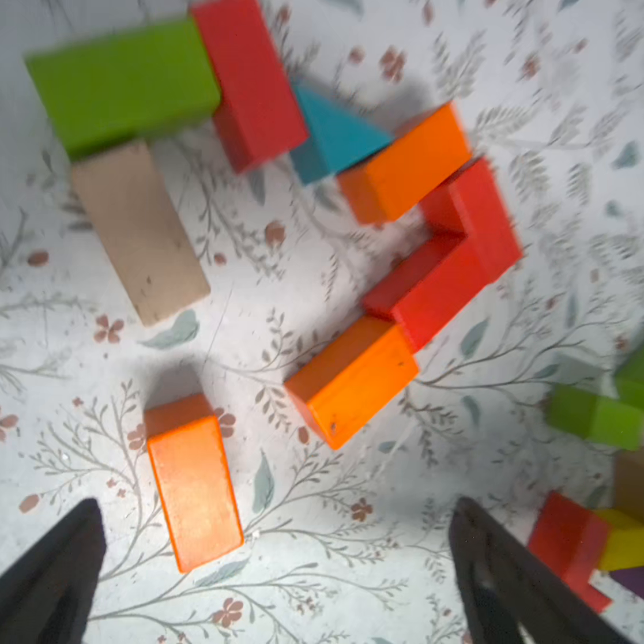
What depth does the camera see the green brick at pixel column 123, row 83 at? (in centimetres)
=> Around 13.6 centimetres
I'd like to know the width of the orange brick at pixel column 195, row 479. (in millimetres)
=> Around 29 millimetres
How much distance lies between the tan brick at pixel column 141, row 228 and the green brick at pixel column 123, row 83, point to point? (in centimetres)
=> Around 4.7 centimetres
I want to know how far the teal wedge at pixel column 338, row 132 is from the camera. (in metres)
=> Around 0.170 metres
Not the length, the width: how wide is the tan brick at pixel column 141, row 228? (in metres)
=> Around 0.029 metres
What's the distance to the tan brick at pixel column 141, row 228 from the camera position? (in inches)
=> Around 5.6 inches
